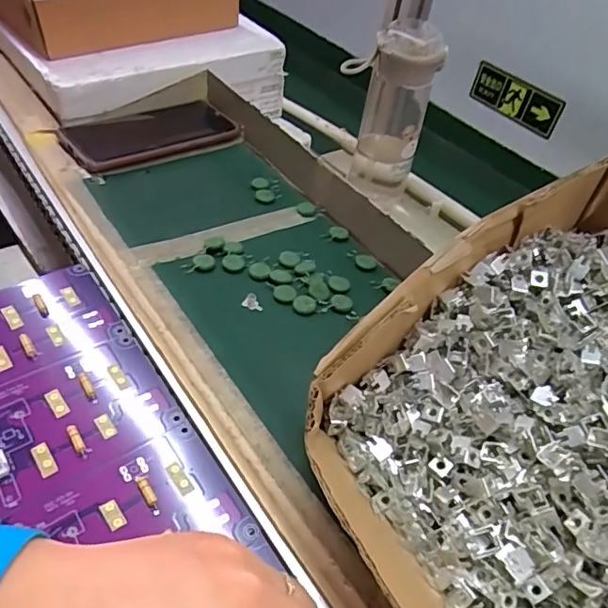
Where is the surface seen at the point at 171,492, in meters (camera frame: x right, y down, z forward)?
(-0.074, 0.105, 0.291)

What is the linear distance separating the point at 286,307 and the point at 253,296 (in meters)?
0.026

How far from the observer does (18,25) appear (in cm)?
64.3

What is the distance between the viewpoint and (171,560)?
0.654 feet

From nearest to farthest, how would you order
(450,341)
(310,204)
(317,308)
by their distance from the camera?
(450,341), (317,308), (310,204)

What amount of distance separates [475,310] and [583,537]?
126 millimetres

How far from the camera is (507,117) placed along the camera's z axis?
2045 mm

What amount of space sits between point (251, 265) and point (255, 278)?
0.013 meters

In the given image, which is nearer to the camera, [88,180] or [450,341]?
[450,341]

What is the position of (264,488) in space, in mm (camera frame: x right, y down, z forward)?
(-21, 101, 287)

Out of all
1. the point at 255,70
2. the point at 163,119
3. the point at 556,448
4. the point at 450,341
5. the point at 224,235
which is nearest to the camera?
the point at 556,448

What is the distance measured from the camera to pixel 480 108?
2140mm

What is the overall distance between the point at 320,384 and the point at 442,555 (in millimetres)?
99

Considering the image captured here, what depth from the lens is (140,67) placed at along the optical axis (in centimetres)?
58.2

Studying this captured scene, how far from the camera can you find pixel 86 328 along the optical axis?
0.368m

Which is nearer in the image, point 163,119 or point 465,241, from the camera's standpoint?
point 465,241

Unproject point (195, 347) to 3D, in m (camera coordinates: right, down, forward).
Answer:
(-0.072, 0.029, 0.347)

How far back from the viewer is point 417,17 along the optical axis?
2.088ft

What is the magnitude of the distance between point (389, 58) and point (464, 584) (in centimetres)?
52.5

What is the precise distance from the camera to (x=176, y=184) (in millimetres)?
504

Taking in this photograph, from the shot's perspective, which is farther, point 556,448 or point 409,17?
point 409,17

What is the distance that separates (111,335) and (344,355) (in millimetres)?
186

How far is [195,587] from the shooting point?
0.609 feet
